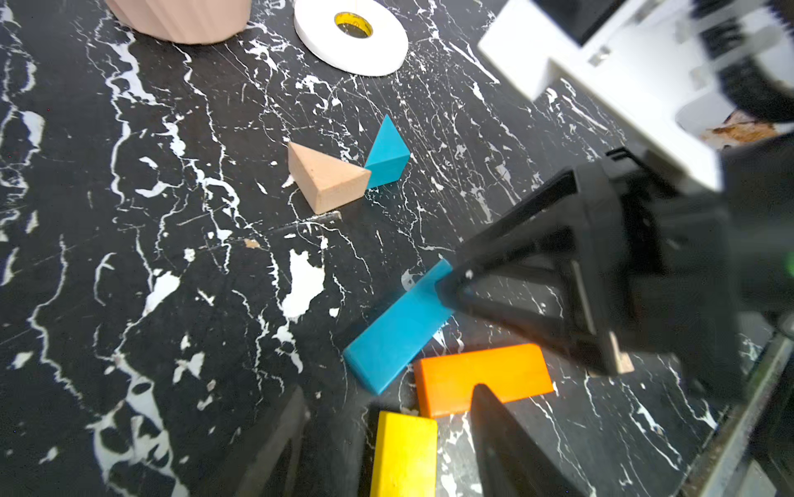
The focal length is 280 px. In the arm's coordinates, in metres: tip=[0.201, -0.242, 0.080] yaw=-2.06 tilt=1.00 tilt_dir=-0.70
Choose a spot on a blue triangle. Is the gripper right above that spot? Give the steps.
Blue triangle: pixel (390, 154)
Where the gripper would land: (348, 401)
Offset right in the image ≈ 0.014 m
Offset up in the image ≈ 0.147 m
Image right, in the arm's axes = (cos(yaw), sin(yaw)) = (cos(-2.06), sin(-2.06)) = (-0.470, -0.883)
Image up, in the arm's axes = (-sin(yaw), cos(yaw)) = (0.883, -0.470)
Move = offset right * image right + offset up * image up = 0.014 * (-0.470, -0.883) + 0.147 * (0.883, -0.470) = (0.123, -0.081) m
Goal = tip + move = (0.201, -0.242) + (0.123, -0.081) = (0.324, -0.323) m
Distance to move = sqrt(0.123^2 + (-0.081)^2) = 0.147 m
Lined up (within 0.02 m)? 0.147 >= 0.02, so no
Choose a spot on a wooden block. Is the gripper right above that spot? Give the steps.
Wooden block: pixel (332, 182)
Where the gripper would land: (348, 401)
Offset right in the image ≈ -0.025 m
Offset up in the image ≈ 0.115 m
Image right, in the arm's axes = (cos(yaw), sin(yaw)) = (cos(-2.06), sin(-2.06)) = (-0.470, -0.883)
Image up, in the arm's axes = (-sin(yaw), cos(yaw)) = (0.883, -0.470)
Move = offset right * image right + offset up * image up = -0.025 * (-0.470, -0.883) + 0.115 * (0.883, -0.470) = (0.113, -0.032) m
Goal = tip + move = (0.201, -0.242) + (0.113, -0.032) = (0.314, -0.274) m
Distance to move = sqrt(0.113^2 + (-0.032)^2) = 0.117 m
Lined up (within 0.02 m)? 0.117 >= 0.02, so no
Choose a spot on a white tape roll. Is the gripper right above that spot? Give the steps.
White tape roll: pixel (373, 56)
Where the gripper would land: (348, 401)
Offset right in the image ≈ 0.002 m
Offset up in the image ≈ 0.283 m
Image right, in the arm's axes = (cos(yaw), sin(yaw)) = (cos(-2.06), sin(-2.06)) = (-0.470, -0.883)
Image up, in the arm's axes = (-sin(yaw), cos(yaw)) = (0.883, -0.470)
Move = offset right * image right + offset up * image up = 0.002 * (-0.470, -0.883) + 0.283 * (0.883, -0.470) = (0.249, -0.135) m
Goal = tip + move = (0.201, -0.242) + (0.249, -0.135) = (0.450, -0.377) m
Distance to move = sqrt(0.249^2 + (-0.135)^2) = 0.283 m
Lined up (within 0.02 m)? 0.283 >= 0.02, so no
